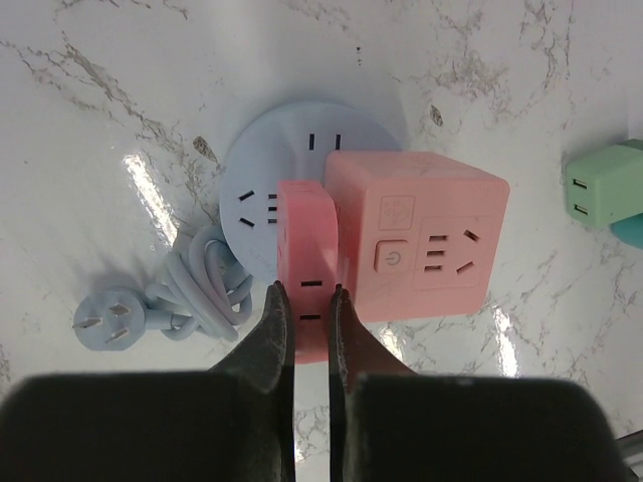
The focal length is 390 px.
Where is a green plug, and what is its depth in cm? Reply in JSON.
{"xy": [604, 181], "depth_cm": 22.5}
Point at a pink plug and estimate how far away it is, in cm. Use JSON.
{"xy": [306, 218], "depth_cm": 12.4}
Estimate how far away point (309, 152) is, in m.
0.187
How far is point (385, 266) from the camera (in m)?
0.149
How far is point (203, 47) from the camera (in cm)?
18.7
